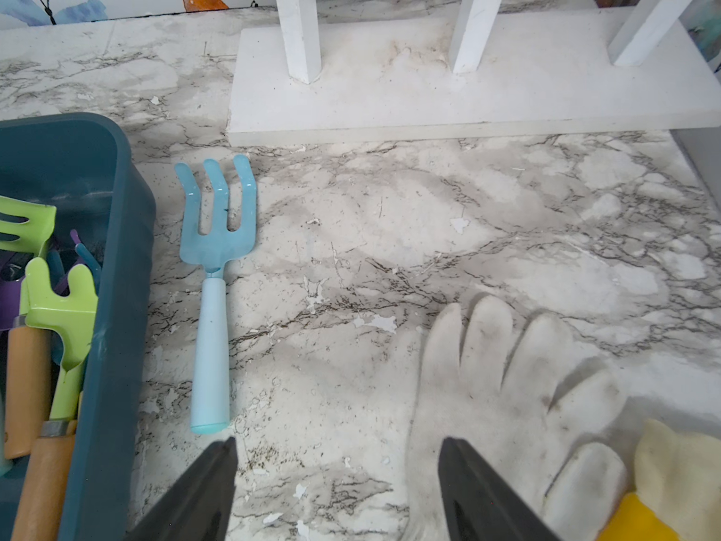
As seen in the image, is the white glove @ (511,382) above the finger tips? Yep.
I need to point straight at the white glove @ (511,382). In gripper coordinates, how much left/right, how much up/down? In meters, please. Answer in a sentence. Move the gripper 0.125 meters to the right and 0.068 meters down.
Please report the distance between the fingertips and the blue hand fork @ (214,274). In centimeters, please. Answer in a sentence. The Euclidean distance from the gripper fingertips to the blue hand fork @ (214,274) is 18.4 centimeters.
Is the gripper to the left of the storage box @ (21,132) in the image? nope
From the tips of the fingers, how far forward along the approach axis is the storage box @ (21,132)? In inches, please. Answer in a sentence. The along-axis distance from the fingertips to the storage box @ (21,132) works out to 7.8 inches.
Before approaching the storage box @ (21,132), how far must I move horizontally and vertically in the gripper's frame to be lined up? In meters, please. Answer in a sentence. It's 0.237 meters to the left and 0.075 meters up in the gripper's frame.
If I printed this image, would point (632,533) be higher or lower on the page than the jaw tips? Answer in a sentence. In the image, point (632,533) appears lower than the jaw tips.
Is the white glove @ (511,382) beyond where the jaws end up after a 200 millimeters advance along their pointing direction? nope
